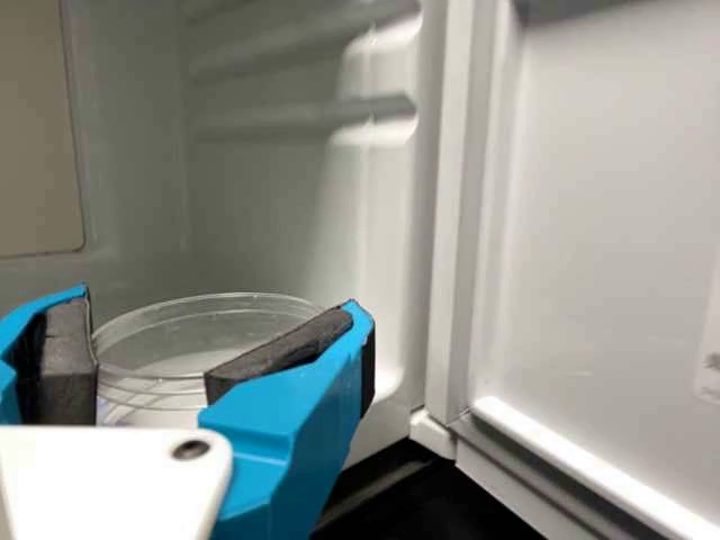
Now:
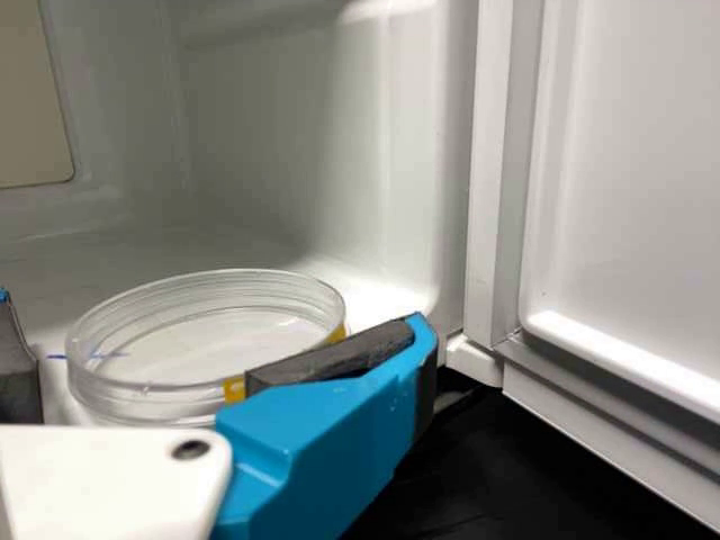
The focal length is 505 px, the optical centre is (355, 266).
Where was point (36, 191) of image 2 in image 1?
[48, 257]
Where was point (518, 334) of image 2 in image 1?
[467, 414]
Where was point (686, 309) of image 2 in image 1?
[592, 405]
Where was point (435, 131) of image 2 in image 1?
[403, 238]
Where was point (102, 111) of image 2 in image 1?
[116, 188]
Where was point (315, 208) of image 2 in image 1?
[301, 288]
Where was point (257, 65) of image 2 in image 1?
[257, 161]
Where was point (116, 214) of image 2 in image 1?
[119, 279]
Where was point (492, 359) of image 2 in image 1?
[447, 434]
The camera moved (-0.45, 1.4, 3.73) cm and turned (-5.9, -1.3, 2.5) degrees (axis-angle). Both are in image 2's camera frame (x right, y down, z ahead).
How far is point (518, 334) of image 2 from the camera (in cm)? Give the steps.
In image 1: (467, 414)
Lens distortion: small
Without the rotation = (467, 414) rotated by (5.9, 1.3, -2.5) degrees = (481, 355)
Disparity in x = 481 - 518 = -37 px
Pixels from centre = 481 - 355 = 126 px
Depth = (focal length · move right - pixels from centre · move ahead) / disparity = (505 · (-0.45) - 126 · 3.73) / (-37) = (-227.25 - 469.98) / (-37) = -697.23 / (-37) = 18.8 cm
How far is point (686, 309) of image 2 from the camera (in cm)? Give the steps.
In image 1: (592, 405)
Lens distortion: small
Without the rotation = (592, 405) rotated by (5.9, 1.3, -2.5) degrees = (605, 341)
Disparity in x = 605 - 686 = -81 px
Pixels from centre = 605 - 355 = 250 px
Depth = (focal length · move right - pixels from centre · move ahead) / disparity = (505 · (-0.45) - 250 · 3.73) / (-81) = (-227.25 - 932.5) / (-81) = -1159.75 / (-81) = 14.3 cm
